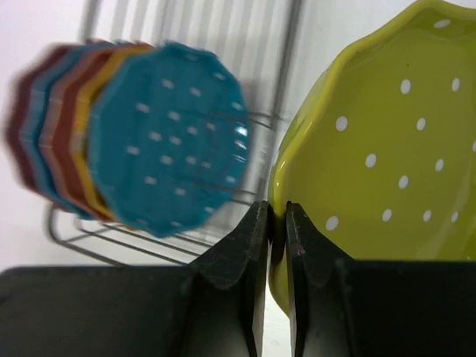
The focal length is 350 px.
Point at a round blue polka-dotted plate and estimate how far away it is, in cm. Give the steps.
Position in the image: (170, 130)
Edge pixels: (143, 54), (194, 226)
Size in pixels = √((194 - 143)² + (226 - 54)²) = 179 px
Actual size ≈ 18.0 cm
Depth = focal length × actual size / size in pixels = 350 × 18.0 / 179 = 35.2 cm
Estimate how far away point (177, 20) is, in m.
0.498
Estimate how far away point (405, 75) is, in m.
0.166
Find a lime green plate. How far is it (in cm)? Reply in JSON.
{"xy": [403, 147], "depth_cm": 17.3}
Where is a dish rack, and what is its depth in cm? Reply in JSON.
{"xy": [211, 7], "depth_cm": 48.0}
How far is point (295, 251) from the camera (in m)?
0.093
